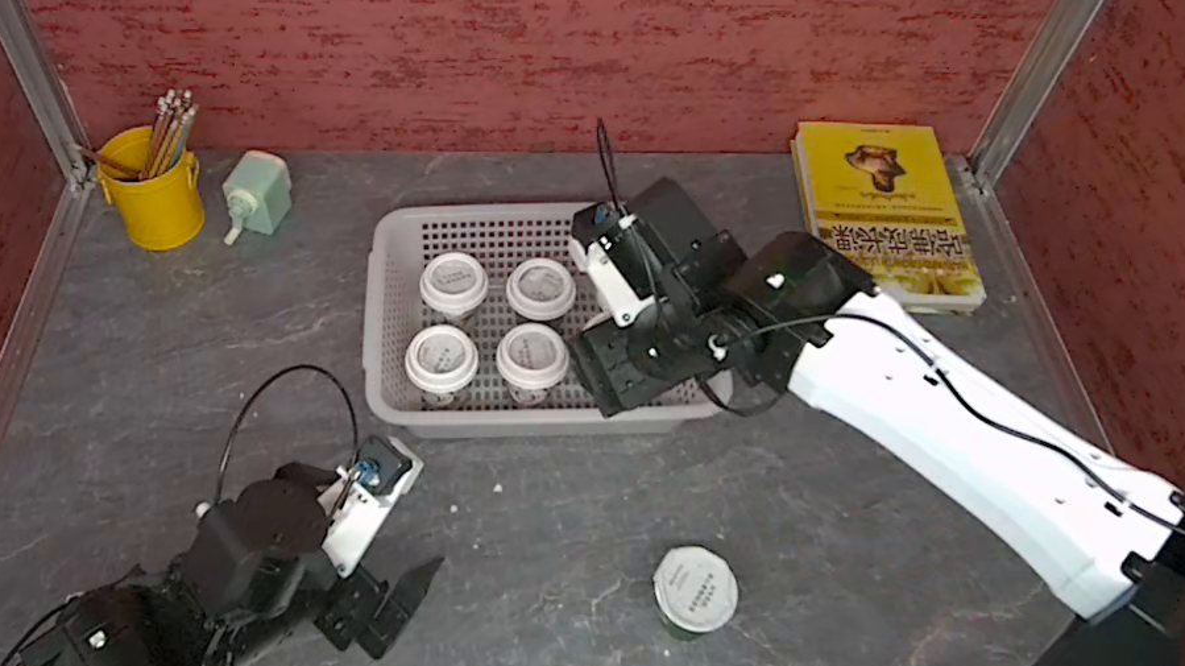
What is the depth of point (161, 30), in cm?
112.0
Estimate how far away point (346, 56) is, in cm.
114.8
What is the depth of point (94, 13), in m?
1.104
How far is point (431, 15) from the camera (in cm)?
110.2
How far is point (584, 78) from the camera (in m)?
1.175
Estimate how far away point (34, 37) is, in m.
1.109
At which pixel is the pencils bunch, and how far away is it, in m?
(173, 119), 1.042 m
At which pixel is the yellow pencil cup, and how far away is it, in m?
(161, 209), 1.101 m
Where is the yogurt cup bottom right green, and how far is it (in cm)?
(695, 587), 82.3 cm
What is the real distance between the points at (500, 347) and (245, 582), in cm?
44.4
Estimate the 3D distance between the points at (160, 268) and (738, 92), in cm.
73.5
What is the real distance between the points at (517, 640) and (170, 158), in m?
0.626
